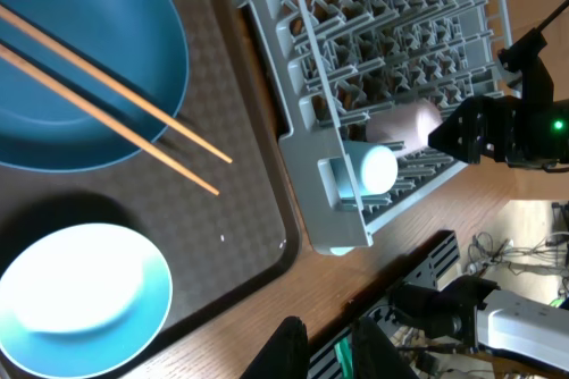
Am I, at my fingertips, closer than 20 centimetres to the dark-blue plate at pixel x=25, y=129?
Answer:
no
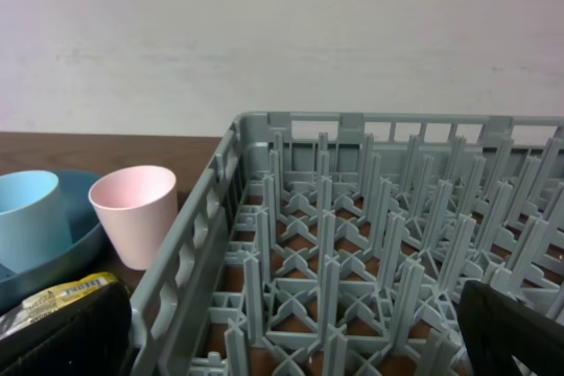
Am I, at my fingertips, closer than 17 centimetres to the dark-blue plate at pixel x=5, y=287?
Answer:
no
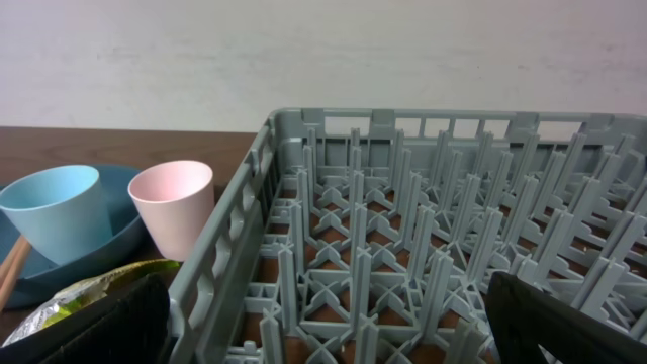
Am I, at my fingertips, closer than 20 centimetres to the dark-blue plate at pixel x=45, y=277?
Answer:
no
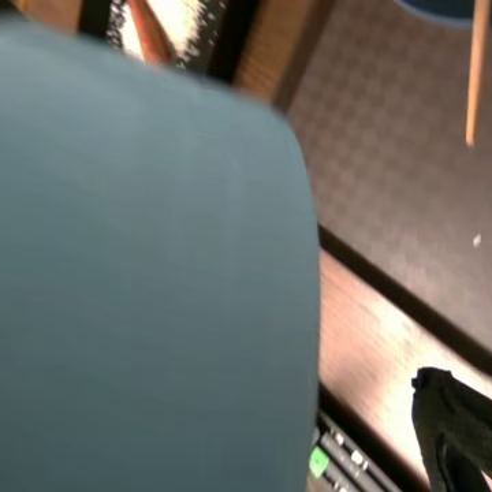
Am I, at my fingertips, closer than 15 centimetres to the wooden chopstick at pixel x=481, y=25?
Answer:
no
